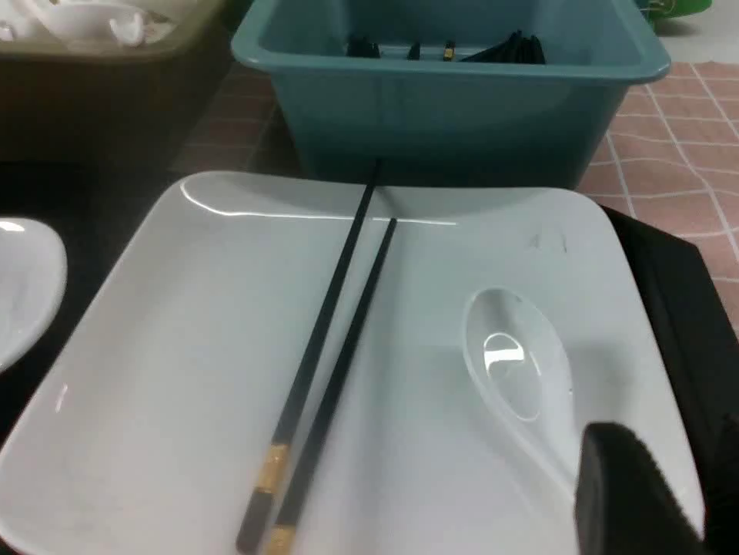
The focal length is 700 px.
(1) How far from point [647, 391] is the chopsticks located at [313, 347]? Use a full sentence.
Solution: distance from the chopsticks located at [313, 347] to point [647, 391] is roughly 0.136 meters
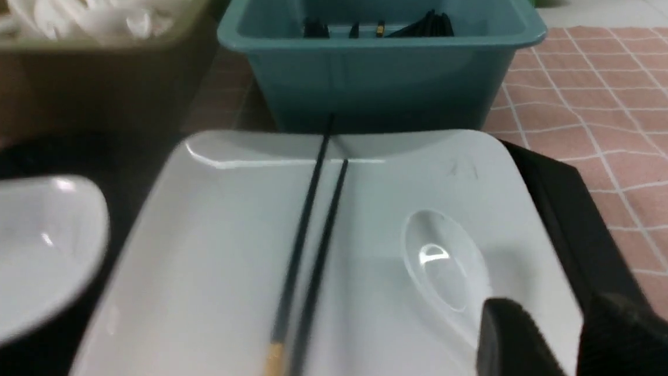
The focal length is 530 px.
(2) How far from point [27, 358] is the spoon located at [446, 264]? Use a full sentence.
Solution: distance from the spoon located at [446, 264] to point [27, 358] is roughly 0.224 meters
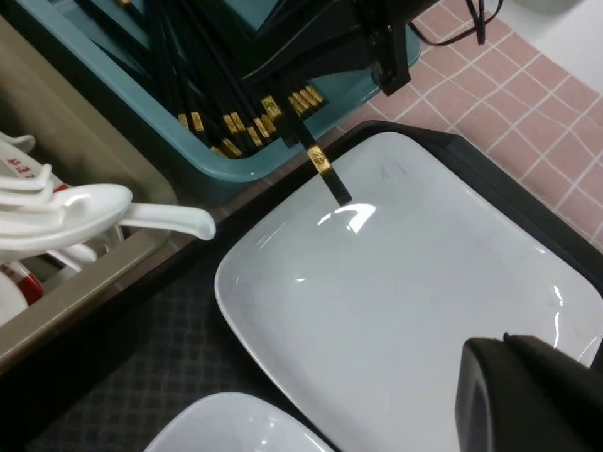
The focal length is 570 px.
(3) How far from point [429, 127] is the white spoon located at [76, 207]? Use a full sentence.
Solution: distance from the white spoon located at [76, 207] to point [429, 127] is roughly 0.341 meters
